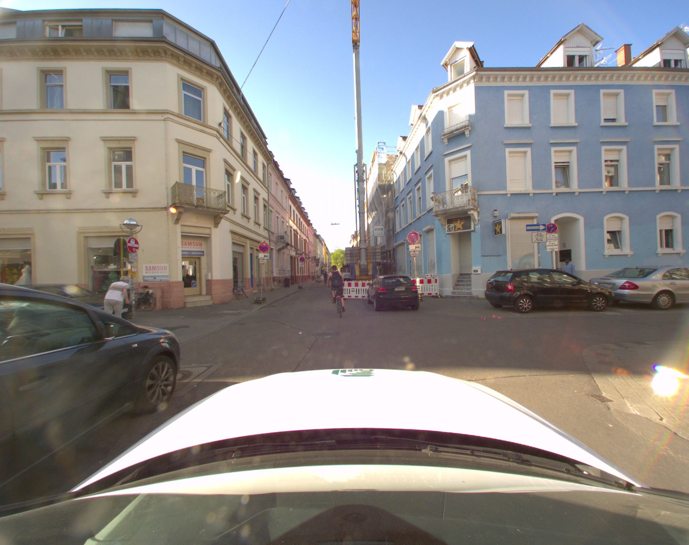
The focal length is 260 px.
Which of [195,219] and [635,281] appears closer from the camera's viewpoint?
[635,281]

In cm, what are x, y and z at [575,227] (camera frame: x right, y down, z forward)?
(1156, -217, 1319)

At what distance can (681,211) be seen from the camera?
13.0 metres

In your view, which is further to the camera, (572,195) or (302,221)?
(302,221)

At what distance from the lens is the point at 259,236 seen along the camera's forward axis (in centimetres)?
2052

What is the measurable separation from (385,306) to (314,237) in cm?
5992

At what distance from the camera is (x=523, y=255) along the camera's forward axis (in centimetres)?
1268

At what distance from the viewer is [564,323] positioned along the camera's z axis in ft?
21.6

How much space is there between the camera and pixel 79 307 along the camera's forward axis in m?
2.34

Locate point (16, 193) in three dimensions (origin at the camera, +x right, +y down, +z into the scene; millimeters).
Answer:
(-15252, -3483, 11820)

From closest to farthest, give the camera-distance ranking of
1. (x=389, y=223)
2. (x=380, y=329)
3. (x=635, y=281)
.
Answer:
(x=380, y=329) < (x=635, y=281) < (x=389, y=223)

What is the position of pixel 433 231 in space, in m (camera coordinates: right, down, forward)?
(4.91, -2.25, 14.95)

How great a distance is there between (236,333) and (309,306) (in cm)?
527

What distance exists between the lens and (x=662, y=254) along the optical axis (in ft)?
42.6

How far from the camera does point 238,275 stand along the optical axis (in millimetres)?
17567

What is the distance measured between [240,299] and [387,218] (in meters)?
19.5

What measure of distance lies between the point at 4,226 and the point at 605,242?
28.5 m

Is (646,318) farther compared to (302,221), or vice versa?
(302,221)

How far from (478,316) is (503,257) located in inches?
235

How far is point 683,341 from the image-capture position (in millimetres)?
4940

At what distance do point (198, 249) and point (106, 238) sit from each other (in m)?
3.79

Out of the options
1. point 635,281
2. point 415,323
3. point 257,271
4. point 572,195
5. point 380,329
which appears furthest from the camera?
point 257,271

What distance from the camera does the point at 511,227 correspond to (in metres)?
12.7
